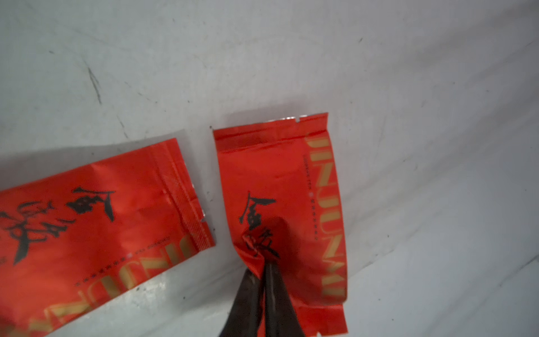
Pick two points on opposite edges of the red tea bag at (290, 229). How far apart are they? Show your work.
True size ≈ 5.6 cm
Edges: (232, 238), (342, 222)
Size in the image = √((342 − 232)² + (238 − 222)²) = 111 px
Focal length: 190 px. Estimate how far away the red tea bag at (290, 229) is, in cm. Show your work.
Distance = focal length × true size ÷ size in the image = 190 × 5.6 ÷ 111 = 9.6 cm
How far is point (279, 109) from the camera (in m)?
0.099
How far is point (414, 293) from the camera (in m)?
0.132
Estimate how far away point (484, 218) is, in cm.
14.2
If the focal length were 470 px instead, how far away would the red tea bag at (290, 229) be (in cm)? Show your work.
Distance = focal length × true size ÷ size in the image = 470 × 5.6 ÷ 111 = 23.7 cm
